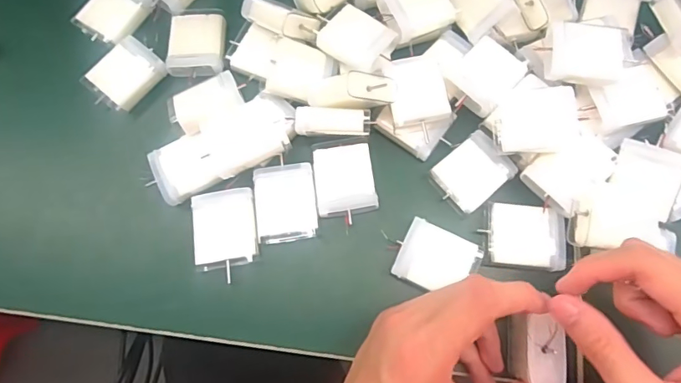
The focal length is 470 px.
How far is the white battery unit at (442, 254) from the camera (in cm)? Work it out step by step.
Opposite edges: (406, 234), (477, 268)
Actual size ≈ 5.3 cm
Apparent size = √((477 − 406)² + (268 − 234)²) = 79 px
Distance = focal length × actual size / apparent size = 470 × 5.3 / 79 = 31.5 cm
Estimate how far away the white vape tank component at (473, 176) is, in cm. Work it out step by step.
Opposite edges: (444, 197), (498, 150)
Actual size ≈ 5.1 cm
Apparent size = √((498 − 444)² + (197 − 150)²) = 72 px
Distance = focal length × actual size / apparent size = 470 × 5.1 / 72 = 33.3 cm
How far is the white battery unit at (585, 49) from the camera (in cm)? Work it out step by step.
Opposite edges: (551, 56), (630, 56)
Actual size ≈ 5.4 cm
Apparent size = 630 − 551 = 79 px
Distance = focal length × actual size / apparent size = 470 × 5.4 / 79 = 32.1 cm
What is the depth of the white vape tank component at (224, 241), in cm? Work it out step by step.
Opposite edges: (228, 189), (228, 283)
Actual size ≈ 6.5 cm
Apparent size = 283 − 189 = 94 px
Distance = focal length × actual size / apparent size = 470 × 6.5 / 94 = 32.5 cm
